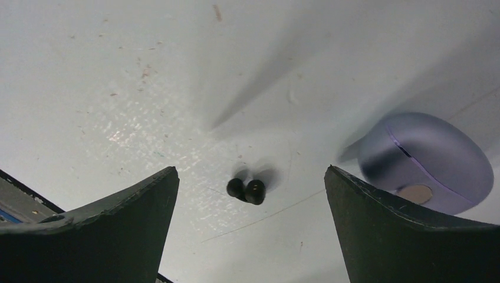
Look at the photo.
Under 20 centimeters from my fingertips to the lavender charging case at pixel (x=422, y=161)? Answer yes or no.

Yes

